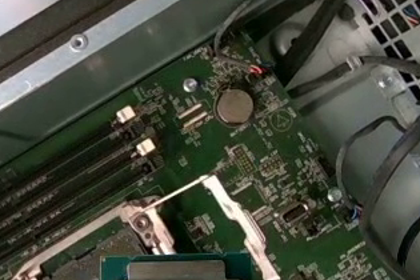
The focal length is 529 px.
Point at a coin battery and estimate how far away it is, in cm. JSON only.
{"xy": [235, 104], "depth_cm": 29.5}
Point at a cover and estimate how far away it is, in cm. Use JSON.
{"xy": [238, 215], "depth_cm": 29.3}
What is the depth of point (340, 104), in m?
0.312
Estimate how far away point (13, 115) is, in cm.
21.7
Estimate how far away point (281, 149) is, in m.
0.297
